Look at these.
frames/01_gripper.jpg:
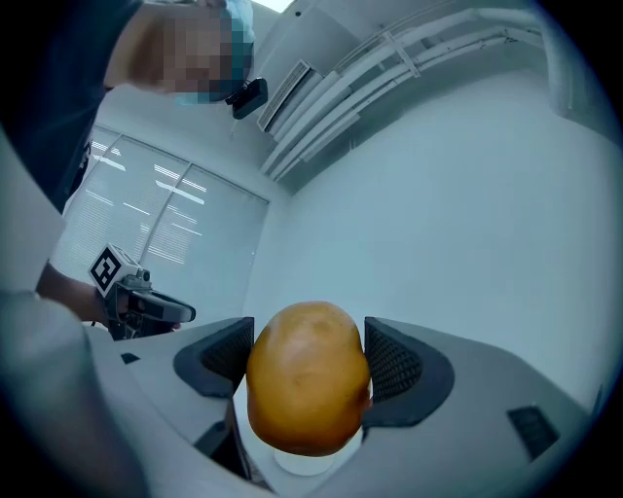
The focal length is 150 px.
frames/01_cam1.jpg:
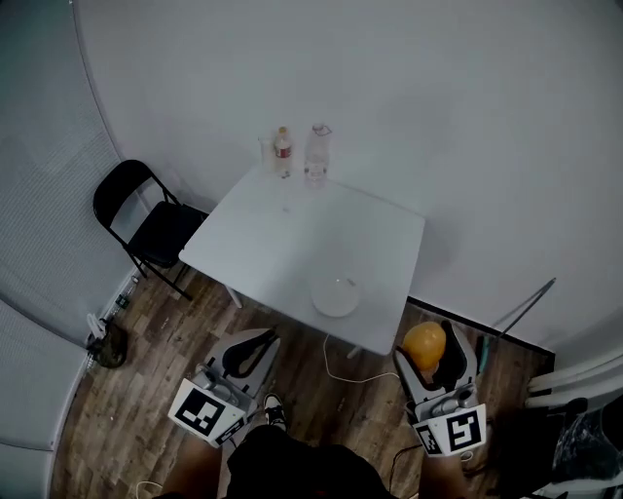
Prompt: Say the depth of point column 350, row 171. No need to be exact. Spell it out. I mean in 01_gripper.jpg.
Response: One hundred twenty-nine centimetres

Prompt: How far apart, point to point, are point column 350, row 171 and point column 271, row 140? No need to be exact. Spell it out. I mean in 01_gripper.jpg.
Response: One hundred sixty-four centimetres

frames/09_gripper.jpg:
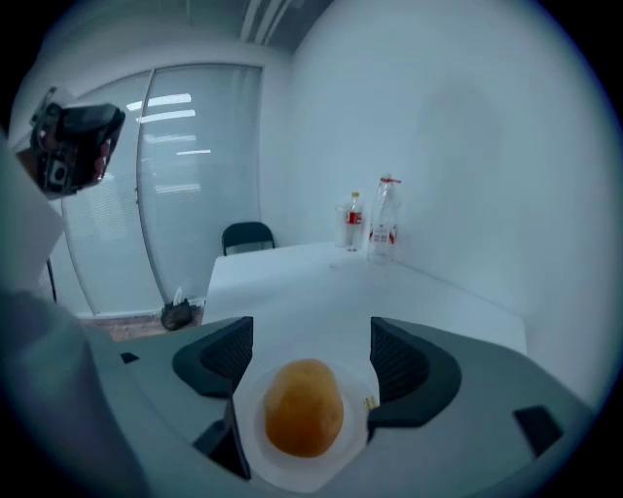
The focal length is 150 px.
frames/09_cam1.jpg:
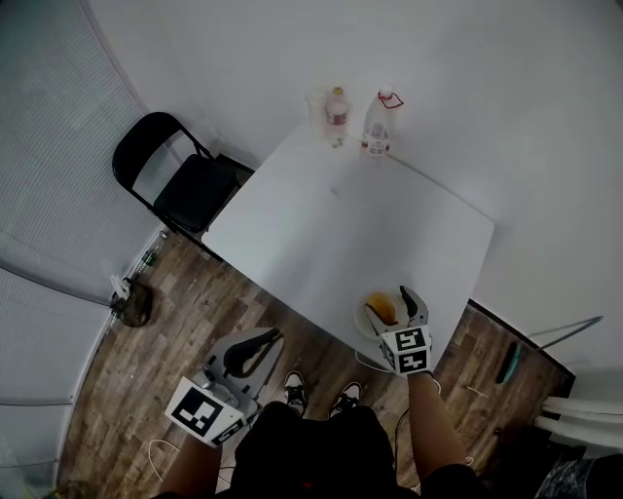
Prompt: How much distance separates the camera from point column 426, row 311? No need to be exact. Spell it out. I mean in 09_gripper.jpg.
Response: Twenty-six centimetres

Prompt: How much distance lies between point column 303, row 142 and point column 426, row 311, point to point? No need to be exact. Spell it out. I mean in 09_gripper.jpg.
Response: One hundred twenty-three centimetres

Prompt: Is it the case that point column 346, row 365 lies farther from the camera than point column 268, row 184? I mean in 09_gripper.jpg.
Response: Nope

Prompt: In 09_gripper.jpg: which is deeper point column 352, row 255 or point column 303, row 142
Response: Point column 303, row 142

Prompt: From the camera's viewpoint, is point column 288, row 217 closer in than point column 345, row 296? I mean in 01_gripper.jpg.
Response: Nope

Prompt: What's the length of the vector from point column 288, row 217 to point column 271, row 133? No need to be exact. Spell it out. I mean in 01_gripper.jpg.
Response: One hundred fourteen centimetres

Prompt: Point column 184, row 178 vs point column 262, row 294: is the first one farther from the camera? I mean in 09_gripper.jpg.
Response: Yep

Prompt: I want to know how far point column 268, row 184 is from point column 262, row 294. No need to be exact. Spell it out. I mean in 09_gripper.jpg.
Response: One hundred twenty-six centimetres

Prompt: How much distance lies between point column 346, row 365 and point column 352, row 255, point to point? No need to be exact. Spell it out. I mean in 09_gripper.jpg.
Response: Forty-seven centimetres

